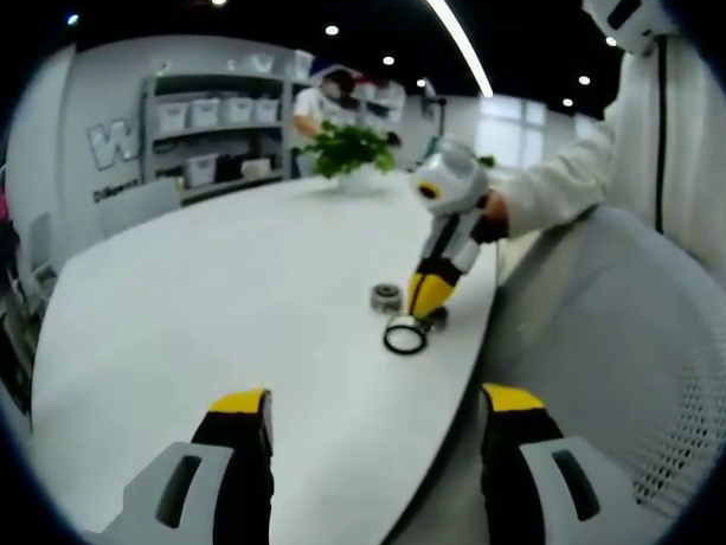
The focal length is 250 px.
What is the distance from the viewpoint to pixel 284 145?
2233mm

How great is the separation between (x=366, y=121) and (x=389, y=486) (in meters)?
4.165

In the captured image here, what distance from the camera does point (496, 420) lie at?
0.073 meters

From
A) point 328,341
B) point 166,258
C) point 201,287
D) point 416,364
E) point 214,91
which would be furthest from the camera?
point 214,91

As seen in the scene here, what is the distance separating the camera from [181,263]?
0.413 meters

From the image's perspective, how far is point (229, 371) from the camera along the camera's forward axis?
209mm

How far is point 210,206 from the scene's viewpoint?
2.823 ft

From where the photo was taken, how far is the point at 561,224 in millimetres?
282

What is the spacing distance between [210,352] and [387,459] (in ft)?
0.678

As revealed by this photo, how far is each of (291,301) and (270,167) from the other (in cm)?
282.0

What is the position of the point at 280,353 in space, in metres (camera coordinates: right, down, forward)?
(-0.085, 0.082, 0.238)

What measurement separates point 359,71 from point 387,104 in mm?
803

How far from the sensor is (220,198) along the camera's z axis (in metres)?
1.000

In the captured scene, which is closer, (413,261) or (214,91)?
(413,261)

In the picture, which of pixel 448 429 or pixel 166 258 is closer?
pixel 448 429

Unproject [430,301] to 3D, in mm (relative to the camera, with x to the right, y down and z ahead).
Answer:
(69, 30, 250)

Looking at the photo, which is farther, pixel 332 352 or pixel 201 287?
pixel 201 287

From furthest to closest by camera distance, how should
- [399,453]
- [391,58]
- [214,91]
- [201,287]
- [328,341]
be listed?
[391,58] > [214,91] > [201,287] > [328,341] > [399,453]

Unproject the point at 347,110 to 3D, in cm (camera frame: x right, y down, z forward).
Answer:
(-23.9, -238.0, 316.4)

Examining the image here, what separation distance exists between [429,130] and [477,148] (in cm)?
106.5

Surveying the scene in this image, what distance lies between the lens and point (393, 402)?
0.193 meters

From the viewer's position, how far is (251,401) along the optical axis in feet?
0.297

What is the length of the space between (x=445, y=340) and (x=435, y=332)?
0.056ft
